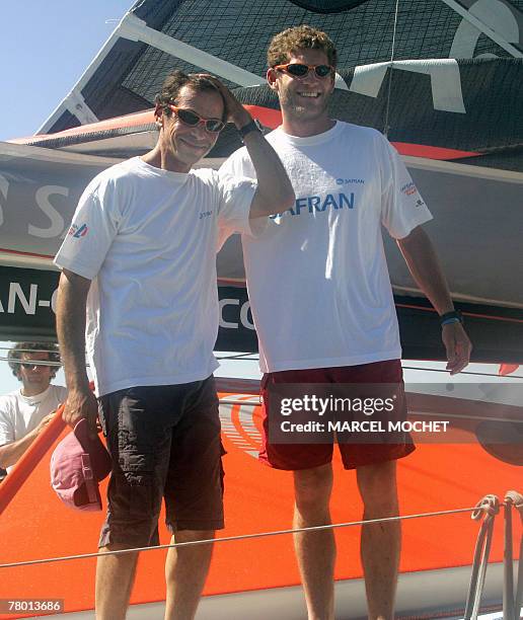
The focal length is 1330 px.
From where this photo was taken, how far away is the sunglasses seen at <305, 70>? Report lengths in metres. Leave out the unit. 3.28
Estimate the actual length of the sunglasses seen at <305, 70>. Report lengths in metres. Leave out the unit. 0.14
